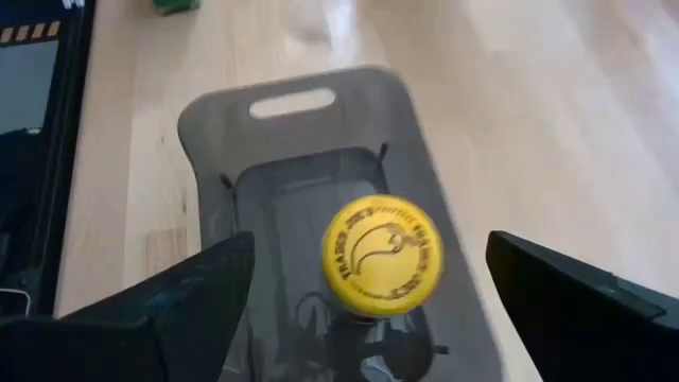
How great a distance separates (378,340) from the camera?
22.8cm

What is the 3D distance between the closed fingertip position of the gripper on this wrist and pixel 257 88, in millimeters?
147

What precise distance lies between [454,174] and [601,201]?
112 millimetres

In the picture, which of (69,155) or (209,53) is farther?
(209,53)

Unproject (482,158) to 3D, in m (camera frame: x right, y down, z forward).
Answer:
(0.117, -0.025, 0.278)

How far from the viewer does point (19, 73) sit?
328 mm

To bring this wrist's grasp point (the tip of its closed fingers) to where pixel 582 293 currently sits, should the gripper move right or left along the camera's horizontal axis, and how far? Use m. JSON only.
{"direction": "right", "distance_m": 0.040}

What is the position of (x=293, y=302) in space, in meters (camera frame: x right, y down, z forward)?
(-0.031, 0.079, 0.238)

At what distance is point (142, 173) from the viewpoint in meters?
0.28

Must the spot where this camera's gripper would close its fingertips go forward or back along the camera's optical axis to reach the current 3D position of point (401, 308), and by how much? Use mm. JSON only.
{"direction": "forward", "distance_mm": 20}

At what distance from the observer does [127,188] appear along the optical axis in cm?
27.9

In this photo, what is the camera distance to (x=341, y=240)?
136mm

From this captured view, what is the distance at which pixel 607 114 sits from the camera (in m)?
0.29

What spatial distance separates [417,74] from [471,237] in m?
0.15

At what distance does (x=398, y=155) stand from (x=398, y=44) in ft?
0.40

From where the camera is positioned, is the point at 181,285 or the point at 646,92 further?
the point at 646,92

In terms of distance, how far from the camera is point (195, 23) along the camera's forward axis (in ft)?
1.14

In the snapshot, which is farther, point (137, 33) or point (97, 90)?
point (137, 33)

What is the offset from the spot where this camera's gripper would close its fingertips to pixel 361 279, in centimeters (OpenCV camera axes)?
(-0.2, 1.6, 2.1)

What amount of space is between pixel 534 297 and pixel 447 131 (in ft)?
0.72

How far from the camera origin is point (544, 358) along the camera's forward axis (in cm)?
8.3

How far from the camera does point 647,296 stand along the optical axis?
0.07 meters

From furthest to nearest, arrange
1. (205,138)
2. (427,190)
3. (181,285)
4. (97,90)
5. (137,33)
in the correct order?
(137,33), (97,90), (427,190), (205,138), (181,285)

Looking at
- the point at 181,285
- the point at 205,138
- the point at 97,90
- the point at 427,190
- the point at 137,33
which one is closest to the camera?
the point at 181,285

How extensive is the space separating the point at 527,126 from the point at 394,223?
21.3 centimetres

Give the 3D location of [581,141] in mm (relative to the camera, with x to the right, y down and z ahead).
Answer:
(201, -39, 281)

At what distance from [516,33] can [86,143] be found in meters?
0.41
